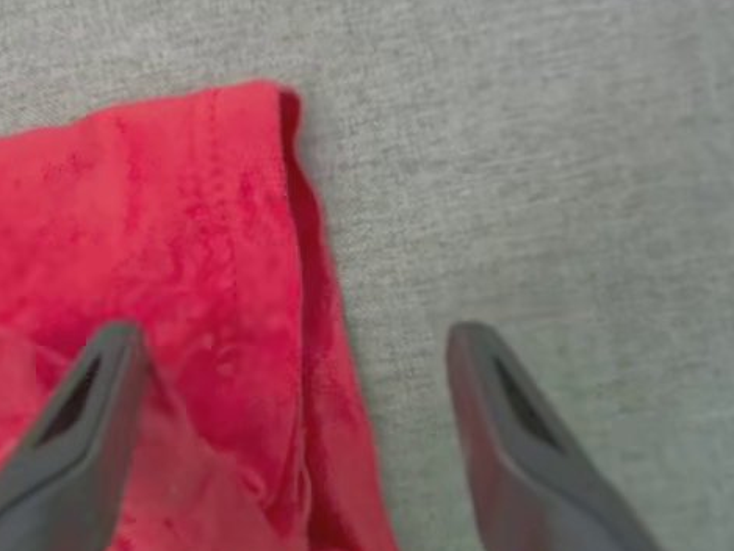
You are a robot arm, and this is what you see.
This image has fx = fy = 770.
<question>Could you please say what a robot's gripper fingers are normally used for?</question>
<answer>Grasping and holding objects</answer>
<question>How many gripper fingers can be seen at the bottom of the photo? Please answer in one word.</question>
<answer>Two</answer>
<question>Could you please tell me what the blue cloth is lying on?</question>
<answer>The cloth is red, on grey fabric.</answer>
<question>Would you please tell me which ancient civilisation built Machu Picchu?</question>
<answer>The Inca</answer>
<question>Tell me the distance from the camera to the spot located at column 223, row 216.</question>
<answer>about 0.136 m</answer>
